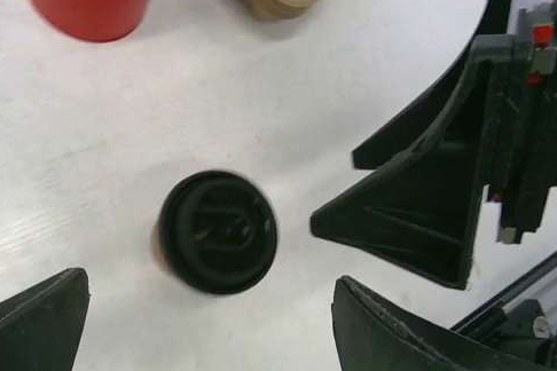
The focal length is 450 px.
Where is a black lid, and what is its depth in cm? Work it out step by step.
Location: (217, 220)
Endpoints: (217, 171), (217, 293)
Size in the image = 293 − 171 = 122 px
Physical size ≈ 8.5 cm
Distance = focal length × physical size ÷ size in the image = 450 × 8.5 ÷ 122 = 31.4 cm
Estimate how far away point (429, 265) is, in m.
0.21
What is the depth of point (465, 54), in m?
0.24
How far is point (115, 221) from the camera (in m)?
0.38
